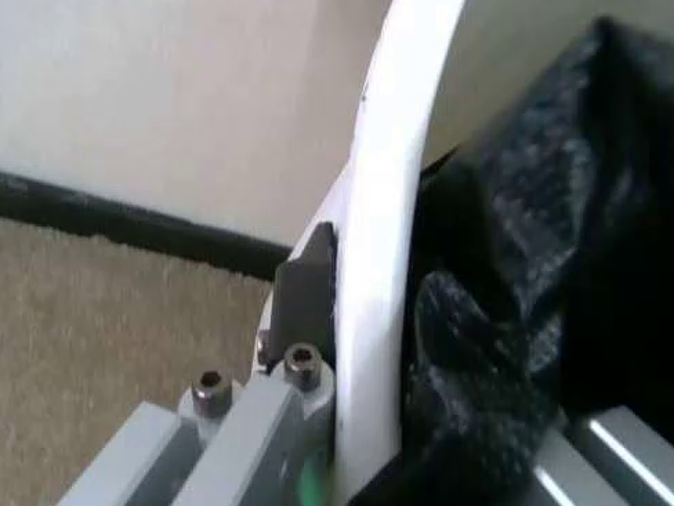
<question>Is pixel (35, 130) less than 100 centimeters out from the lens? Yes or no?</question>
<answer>yes</answer>
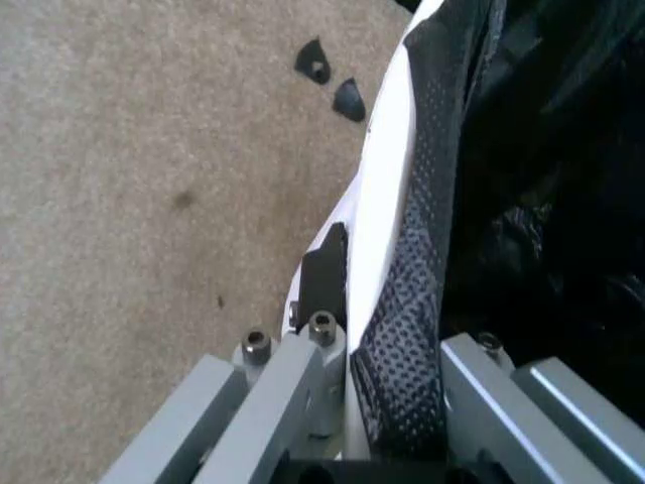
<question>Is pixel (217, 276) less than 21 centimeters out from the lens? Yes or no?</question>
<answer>no</answer>
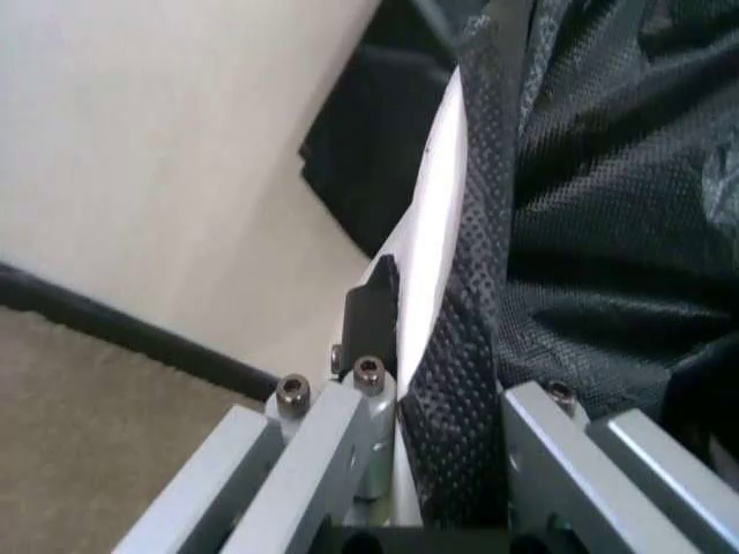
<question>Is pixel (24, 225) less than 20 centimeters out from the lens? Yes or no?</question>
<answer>no</answer>
